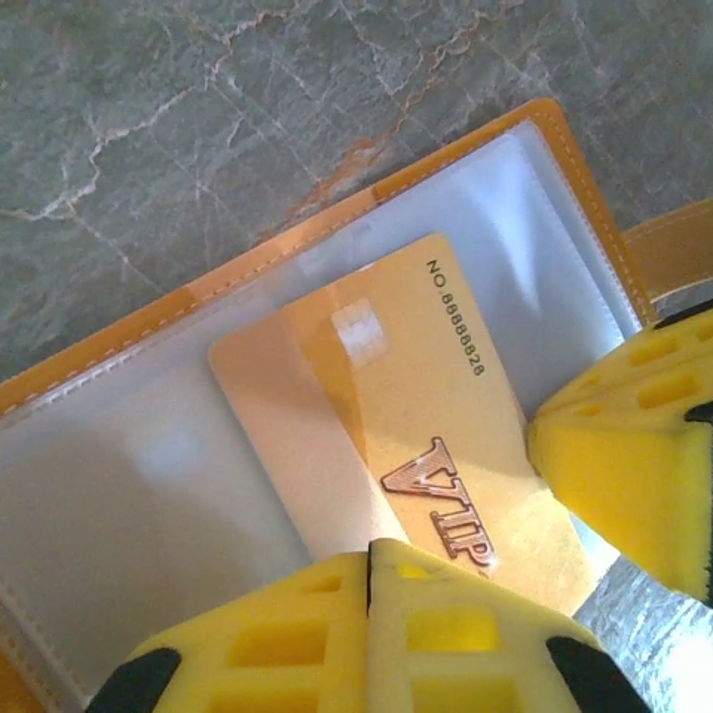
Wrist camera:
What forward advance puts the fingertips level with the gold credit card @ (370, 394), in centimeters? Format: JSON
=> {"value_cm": 2.4}
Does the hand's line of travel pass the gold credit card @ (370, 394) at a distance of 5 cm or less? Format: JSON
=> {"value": true}
